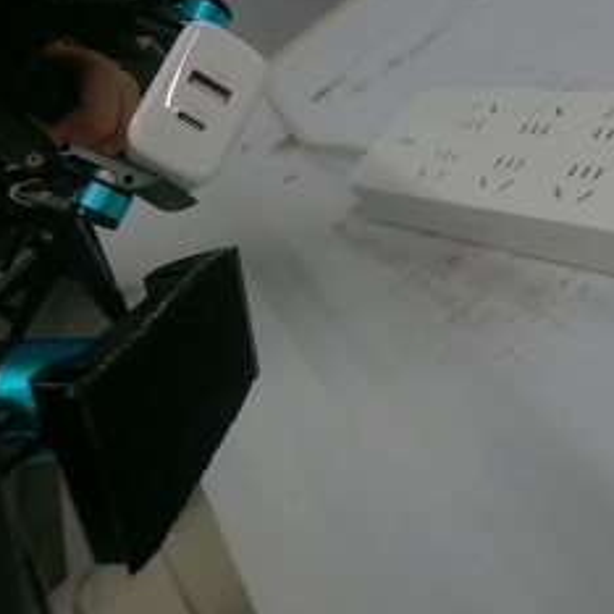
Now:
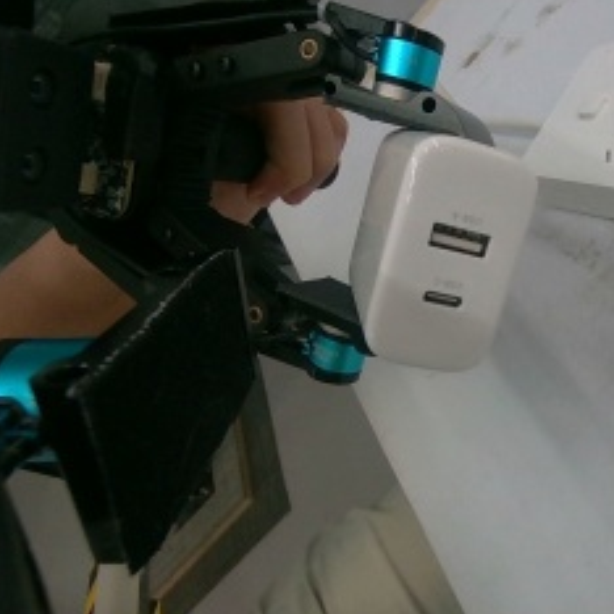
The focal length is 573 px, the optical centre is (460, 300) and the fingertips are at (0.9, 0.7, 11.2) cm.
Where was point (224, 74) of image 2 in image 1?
out of view
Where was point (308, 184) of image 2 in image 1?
[113, 135]
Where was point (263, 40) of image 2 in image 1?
out of view
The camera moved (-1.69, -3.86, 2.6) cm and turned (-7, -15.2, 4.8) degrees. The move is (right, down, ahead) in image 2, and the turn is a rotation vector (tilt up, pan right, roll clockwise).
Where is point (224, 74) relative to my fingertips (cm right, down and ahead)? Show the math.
Match in image 1: out of view, so can't triangulate
Depth by eye ≈ 14.9 cm
Right of the camera = (x - centre x) × depth / focal length = (224 - 460) × 14.9 / 573 = -6.1 cm
Down from the camera = (y - centre y) × depth / focal length = (74 - 300) × 14.9 / 573 = -5.9 cm
From the fingertips = (right, down, depth) - fingertips = (-6.1, -5.9, 14.9) - (0.9, 0.7, 11.2) = (-7.0, -6.6, 3.7) cm
Between the fingers? no
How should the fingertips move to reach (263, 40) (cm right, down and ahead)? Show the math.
Match in image 1: out of view, so can't triangulate
Depth by eye ≈ 14.4 cm
Right of the camera = (x - centre x) × depth / focal length = (263 - 460) × 14.4 / 573 = -5.0 cm
Down from the camera = (y - centre y) × depth / focal length = (40 - 300) × 14.4 / 573 = -6.5 cm
From the fingertips = (right, down, depth) - fingertips = (-5.0, -6.5, 14.4) - (0.9, 0.7, 11.2) = (-5.9, -7.2, 3.2) cm
Between the fingers? no
